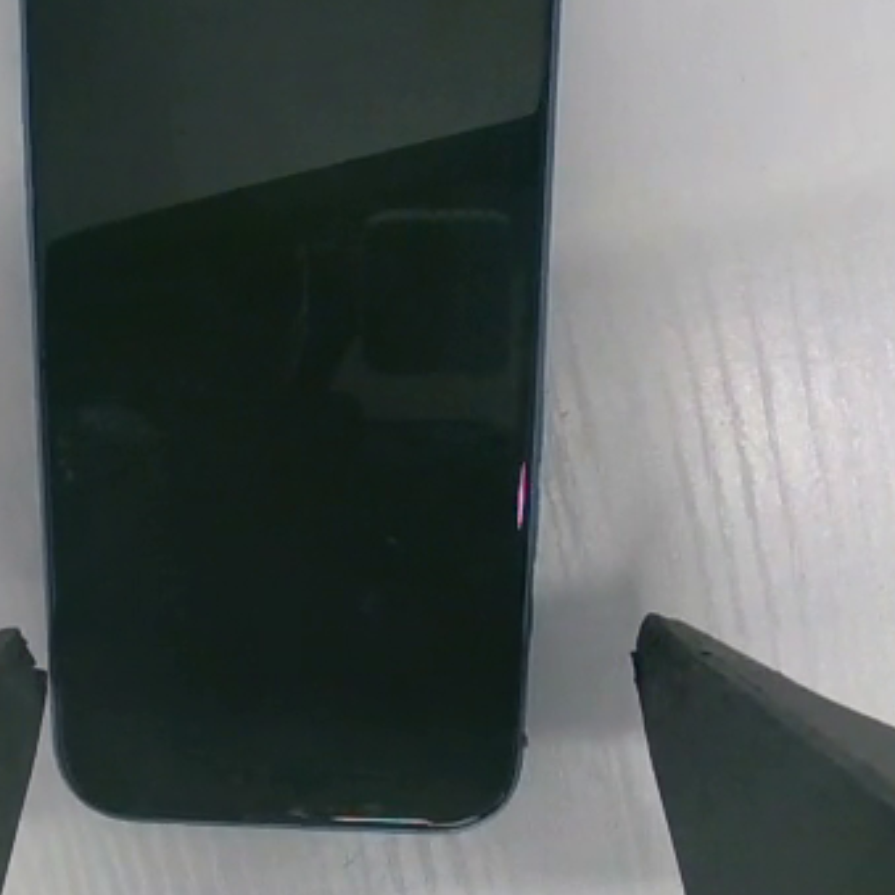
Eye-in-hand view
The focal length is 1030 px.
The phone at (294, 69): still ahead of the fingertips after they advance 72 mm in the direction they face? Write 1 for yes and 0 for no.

0

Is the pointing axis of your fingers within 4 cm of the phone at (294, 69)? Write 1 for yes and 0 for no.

0

